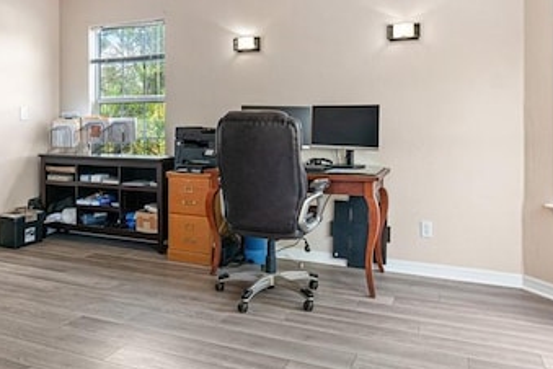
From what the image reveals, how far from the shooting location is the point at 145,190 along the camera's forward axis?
13.9ft

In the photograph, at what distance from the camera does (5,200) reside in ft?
14.4

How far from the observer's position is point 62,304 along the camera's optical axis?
115 inches

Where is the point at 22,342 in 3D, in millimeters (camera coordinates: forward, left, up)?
(2400, 1358, -831)

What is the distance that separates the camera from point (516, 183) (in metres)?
3.58

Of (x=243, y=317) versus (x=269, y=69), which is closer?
(x=243, y=317)

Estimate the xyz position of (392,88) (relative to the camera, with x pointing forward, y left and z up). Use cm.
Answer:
(378, -92, 79)

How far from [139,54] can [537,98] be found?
3.60m

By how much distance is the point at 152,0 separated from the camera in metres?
4.44

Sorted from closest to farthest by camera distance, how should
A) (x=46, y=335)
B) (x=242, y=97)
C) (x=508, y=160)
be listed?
1. (x=46, y=335)
2. (x=508, y=160)
3. (x=242, y=97)

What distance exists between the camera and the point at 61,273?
3.52 metres

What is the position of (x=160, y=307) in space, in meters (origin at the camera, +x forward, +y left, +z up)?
(2.94, 0.75, -0.77)

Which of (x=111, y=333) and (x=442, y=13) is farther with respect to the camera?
(x=442, y=13)

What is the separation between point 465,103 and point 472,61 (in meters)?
0.32

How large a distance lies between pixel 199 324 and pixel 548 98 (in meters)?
2.76

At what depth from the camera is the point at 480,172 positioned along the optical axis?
3645 millimetres

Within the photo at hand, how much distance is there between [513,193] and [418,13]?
1.53 metres

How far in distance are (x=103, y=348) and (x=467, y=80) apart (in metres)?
3.10

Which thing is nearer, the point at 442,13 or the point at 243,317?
the point at 243,317

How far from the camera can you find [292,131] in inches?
109

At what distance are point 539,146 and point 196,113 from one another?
111 inches

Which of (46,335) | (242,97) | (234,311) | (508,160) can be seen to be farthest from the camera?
(242,97)

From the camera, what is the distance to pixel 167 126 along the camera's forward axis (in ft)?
14.8
